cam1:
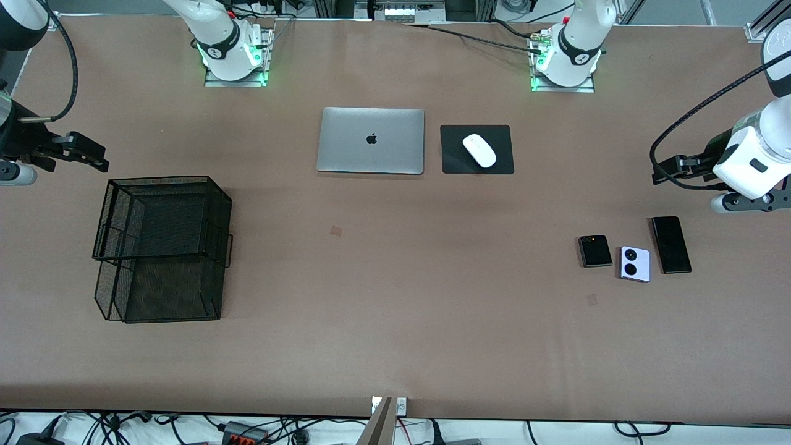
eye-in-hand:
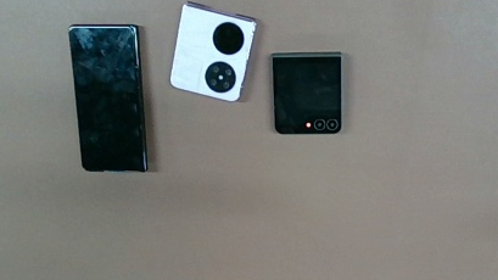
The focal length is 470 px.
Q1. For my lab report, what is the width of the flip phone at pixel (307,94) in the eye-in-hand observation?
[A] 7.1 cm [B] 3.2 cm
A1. A

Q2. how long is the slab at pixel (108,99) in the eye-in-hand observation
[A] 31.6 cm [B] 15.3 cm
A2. B

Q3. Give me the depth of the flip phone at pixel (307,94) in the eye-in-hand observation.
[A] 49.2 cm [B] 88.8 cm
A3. A

